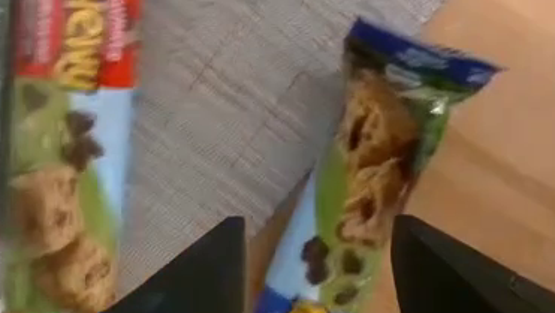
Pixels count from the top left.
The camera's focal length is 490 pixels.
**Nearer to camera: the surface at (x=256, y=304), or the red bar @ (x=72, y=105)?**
The red bar @ (x=72, y=105)

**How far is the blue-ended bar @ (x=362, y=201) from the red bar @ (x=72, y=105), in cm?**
8.5 cm

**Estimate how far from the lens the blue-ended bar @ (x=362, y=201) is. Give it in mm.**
138 mm

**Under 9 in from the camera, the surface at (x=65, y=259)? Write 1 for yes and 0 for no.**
1

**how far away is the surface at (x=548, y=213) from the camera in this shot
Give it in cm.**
16.2 cm

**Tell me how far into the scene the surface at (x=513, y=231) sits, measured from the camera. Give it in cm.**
16.3 cm

